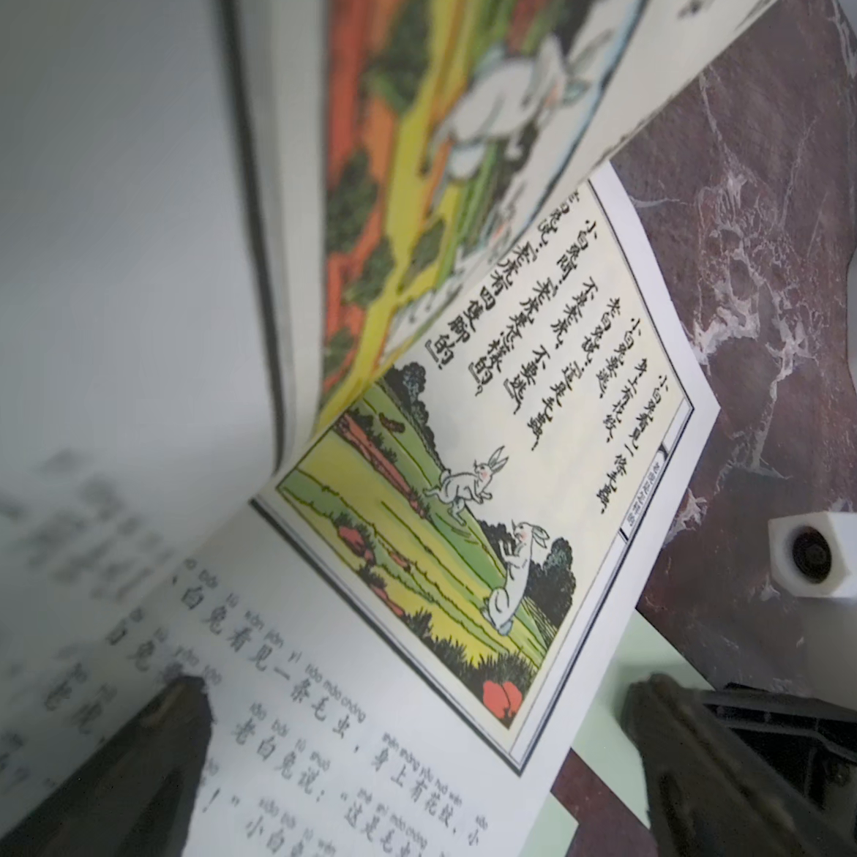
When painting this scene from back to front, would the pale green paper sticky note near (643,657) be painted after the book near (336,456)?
no
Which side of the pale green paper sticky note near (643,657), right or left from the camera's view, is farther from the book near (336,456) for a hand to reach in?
right
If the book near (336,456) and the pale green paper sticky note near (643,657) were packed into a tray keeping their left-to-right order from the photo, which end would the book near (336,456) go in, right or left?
left
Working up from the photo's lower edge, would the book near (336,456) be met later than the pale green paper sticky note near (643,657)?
yes
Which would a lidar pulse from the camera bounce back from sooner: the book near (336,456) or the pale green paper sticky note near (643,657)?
the book
